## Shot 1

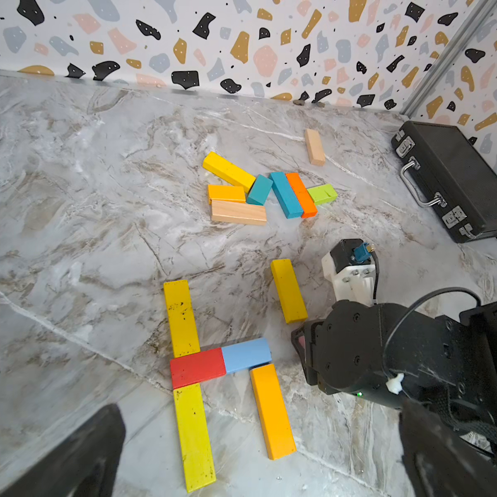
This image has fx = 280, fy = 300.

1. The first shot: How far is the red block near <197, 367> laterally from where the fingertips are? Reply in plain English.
Best guess: 0.071 meters to the left.
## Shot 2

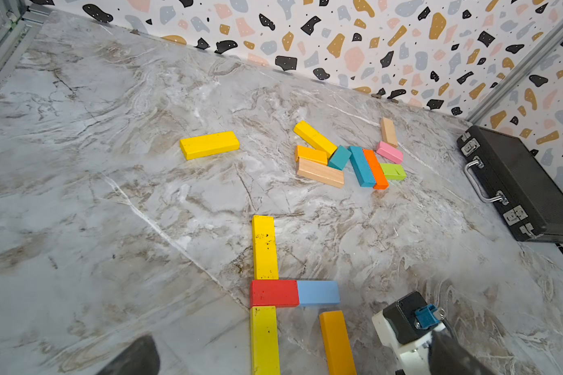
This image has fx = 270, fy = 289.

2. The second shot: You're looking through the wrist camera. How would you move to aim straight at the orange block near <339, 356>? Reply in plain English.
Just 0.057 meters to the right and 0.222 meters down.
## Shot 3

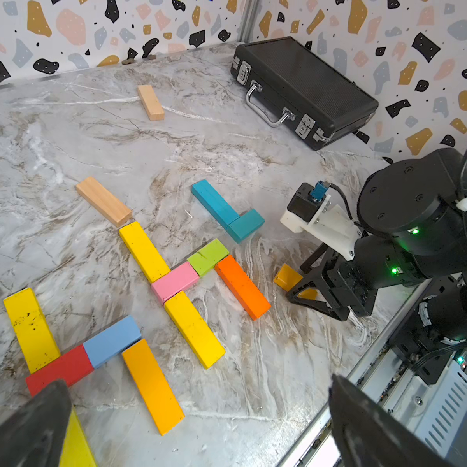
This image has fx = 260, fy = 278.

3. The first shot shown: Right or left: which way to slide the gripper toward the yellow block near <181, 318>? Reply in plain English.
My answer: left.
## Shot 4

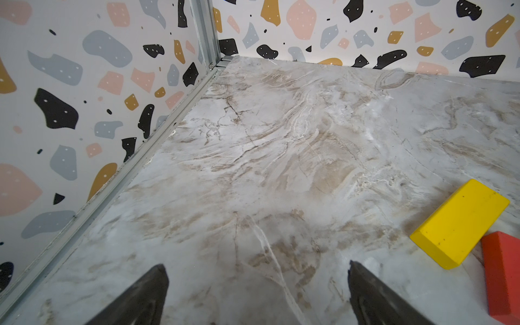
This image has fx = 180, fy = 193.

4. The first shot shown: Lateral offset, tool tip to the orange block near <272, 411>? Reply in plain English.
My estimate is 0.015 meters to the right.
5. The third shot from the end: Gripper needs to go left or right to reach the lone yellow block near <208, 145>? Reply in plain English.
Left, I think.
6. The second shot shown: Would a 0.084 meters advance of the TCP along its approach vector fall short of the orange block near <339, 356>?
yep
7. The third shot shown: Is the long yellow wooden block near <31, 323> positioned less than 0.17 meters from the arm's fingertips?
nope
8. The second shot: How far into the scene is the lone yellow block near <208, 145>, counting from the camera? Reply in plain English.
I'd estimate 0.435 meters.
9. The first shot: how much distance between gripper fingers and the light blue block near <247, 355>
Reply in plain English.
0.253 meters in a straight line.
